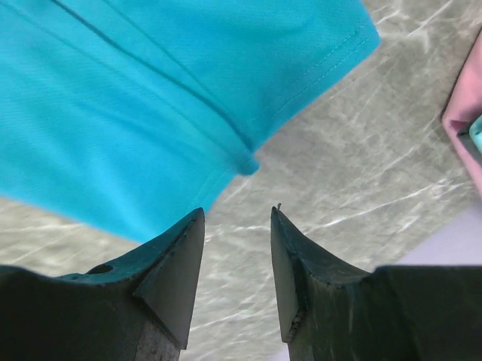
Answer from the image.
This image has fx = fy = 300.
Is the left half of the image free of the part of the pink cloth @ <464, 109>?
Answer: yes
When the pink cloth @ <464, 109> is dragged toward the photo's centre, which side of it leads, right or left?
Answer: left
